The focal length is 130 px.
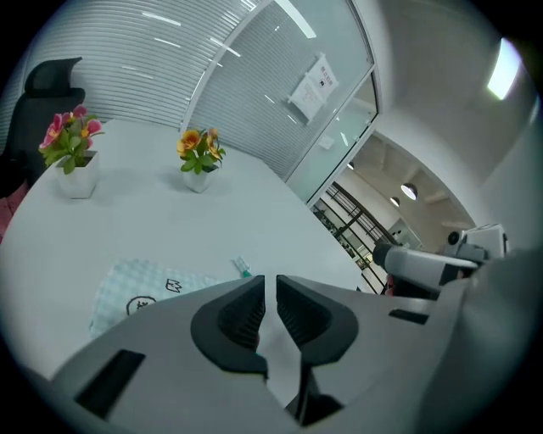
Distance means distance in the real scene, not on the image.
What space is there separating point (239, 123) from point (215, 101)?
0.206 meters

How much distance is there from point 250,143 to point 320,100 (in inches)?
27.80

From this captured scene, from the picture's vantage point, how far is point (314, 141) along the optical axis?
1.183 m

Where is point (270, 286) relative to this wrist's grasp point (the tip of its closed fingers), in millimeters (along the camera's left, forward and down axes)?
(8, 114, 82)

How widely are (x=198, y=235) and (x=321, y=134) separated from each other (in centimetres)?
143.0

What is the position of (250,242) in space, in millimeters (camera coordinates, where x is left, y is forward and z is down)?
(44, 283, 62)

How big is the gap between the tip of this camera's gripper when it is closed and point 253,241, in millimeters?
186

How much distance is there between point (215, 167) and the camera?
303 millimetres

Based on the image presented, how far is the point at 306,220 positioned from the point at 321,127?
109.6 cm

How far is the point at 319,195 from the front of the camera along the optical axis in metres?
2.151

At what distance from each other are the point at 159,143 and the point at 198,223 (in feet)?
1.373

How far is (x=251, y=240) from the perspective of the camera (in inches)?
11.37

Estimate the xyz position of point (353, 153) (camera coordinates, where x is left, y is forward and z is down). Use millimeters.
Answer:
(-1331, 1724, -988)

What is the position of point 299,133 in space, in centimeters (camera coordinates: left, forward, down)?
(-25.8, 101.7, -72.5)

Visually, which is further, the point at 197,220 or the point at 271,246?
the point at 271,246

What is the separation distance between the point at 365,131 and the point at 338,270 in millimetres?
2281

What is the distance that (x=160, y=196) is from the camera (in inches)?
8.85

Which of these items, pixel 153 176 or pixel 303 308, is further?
pixel 153 176

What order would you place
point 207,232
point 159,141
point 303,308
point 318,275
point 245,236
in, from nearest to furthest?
point 303,308 → point 207,232 → point 245,236 → point 318,275 → point 159,141

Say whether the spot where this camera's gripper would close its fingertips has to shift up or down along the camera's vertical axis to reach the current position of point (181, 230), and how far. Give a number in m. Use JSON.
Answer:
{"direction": "up", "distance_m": 0.025}

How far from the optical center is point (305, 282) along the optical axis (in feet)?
0.286

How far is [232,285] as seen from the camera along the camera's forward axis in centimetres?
8.5

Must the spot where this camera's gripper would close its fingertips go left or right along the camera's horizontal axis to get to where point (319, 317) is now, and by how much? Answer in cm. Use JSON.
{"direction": "right", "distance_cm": 1.9}

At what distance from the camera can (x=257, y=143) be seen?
2.932ft

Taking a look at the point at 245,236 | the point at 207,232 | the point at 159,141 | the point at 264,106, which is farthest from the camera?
the point at 264,106

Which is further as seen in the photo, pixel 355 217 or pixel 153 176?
pixel 355 217

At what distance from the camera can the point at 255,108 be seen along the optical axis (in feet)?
2.260
